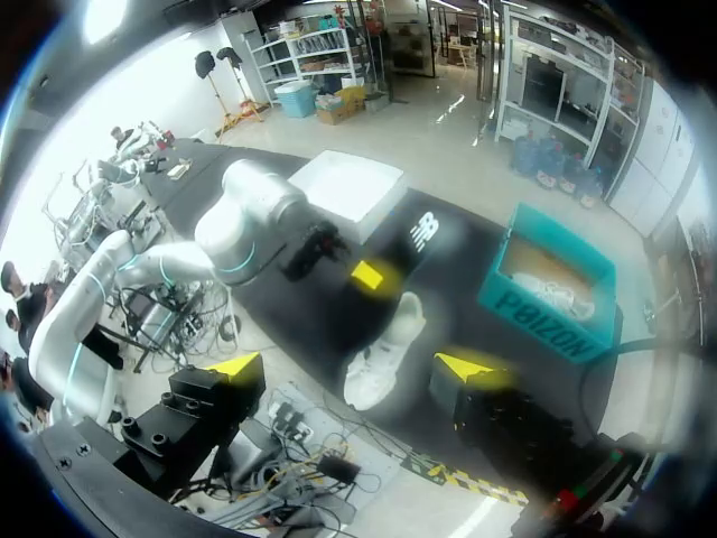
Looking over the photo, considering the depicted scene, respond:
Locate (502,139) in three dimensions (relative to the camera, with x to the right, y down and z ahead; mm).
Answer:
(1889, -1649, 2160)

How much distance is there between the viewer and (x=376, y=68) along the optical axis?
8.762 ft

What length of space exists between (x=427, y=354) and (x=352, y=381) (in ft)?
0.64

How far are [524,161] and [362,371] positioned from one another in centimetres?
243.2

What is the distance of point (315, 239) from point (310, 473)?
3.976 ft

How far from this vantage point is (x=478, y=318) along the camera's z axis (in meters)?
0.55

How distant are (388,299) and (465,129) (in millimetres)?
3074

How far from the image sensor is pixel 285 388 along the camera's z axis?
1163 millimetres

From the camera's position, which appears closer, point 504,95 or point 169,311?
point 169,311

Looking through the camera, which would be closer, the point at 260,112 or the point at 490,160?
the point at 490,160

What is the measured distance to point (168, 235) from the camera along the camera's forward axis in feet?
7.74

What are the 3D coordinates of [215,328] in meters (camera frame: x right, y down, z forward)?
(-1.027, 0.434, 1.552)

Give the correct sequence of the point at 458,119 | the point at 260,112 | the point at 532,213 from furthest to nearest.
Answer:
the point at 260,112 → the point at 458,119 → the point at 532,213

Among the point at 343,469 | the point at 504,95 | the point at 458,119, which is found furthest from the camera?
the point at 458,119

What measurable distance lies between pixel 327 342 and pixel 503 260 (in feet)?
1.85

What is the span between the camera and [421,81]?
11.793ft

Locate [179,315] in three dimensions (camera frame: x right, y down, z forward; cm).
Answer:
(-143.1, 36.5, 157.9)

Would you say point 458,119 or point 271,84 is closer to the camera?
point 458,119

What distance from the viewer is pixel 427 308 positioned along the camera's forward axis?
593 millimetres

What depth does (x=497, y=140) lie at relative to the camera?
2.15m

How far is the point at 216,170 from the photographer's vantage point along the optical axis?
1.27 meters

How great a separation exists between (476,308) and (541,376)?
0.28 metres

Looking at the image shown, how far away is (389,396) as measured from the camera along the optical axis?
501 millimetres
